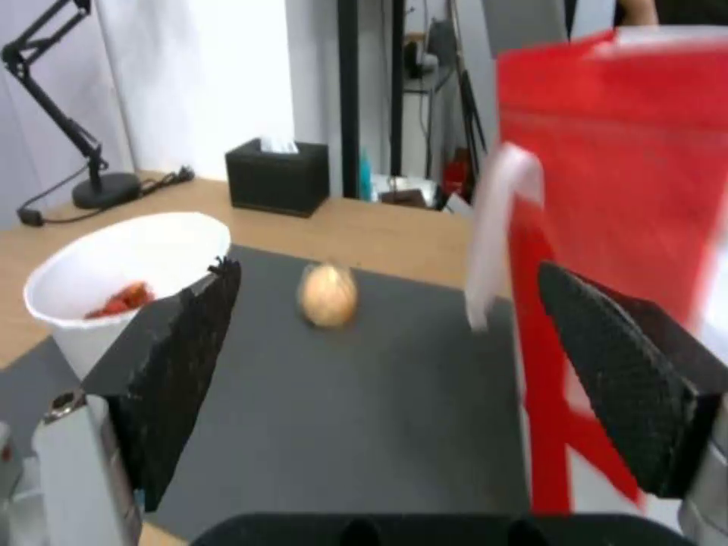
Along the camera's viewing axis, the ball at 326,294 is fifty-one centimetres out.
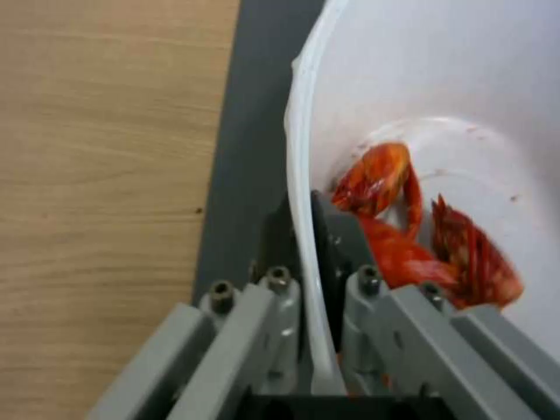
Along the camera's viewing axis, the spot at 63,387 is fifteen centimetres out.
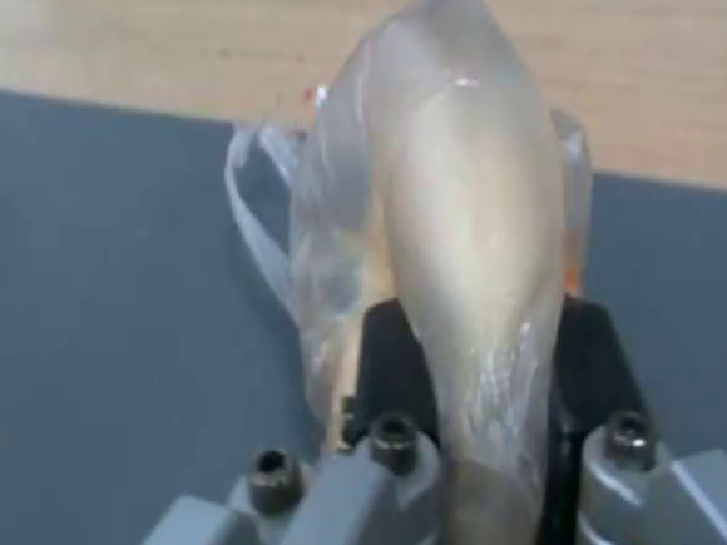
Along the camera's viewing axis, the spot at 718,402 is fourteen centimetres out.
